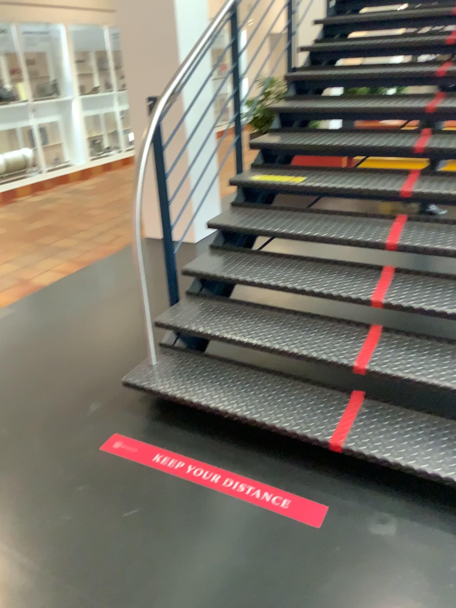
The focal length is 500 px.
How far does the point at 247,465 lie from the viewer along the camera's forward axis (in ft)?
6.58

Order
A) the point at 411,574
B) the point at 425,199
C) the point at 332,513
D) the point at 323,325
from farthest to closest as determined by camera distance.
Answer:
1. the point at 425,199
2. the point at 323,325
3. the point at 332,513
4. the point at 411,574

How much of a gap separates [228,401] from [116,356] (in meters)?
0.95

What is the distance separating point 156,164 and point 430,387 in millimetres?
1485

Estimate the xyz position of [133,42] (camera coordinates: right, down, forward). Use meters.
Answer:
(-0.79, -2.15, 4.25)

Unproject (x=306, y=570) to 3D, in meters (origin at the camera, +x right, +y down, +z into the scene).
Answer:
(0.25, 0.87, 1.60)

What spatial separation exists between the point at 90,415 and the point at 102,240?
2651 mm

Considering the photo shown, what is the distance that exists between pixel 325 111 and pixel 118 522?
2.63 metres

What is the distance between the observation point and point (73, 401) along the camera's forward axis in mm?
2461

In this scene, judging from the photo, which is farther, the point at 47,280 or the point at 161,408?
the point at 47,280

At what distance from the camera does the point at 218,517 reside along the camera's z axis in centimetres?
178

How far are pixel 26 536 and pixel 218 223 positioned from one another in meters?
1.77

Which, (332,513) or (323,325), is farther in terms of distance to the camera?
(323,325)

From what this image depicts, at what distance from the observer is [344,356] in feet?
6.89

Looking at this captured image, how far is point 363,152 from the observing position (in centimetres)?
296

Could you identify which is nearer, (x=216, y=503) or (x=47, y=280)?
(x=216, y=503)

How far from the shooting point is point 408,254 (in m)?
2.40

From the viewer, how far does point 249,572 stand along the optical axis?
160cm

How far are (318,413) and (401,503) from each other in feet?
1.44

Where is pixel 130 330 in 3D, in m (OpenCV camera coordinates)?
(-0.60, 0.20, 3.11)

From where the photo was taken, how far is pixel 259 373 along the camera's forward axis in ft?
7.71

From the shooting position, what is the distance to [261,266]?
2.58 metres

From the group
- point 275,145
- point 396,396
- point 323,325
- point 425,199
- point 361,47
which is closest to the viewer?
point 396,396
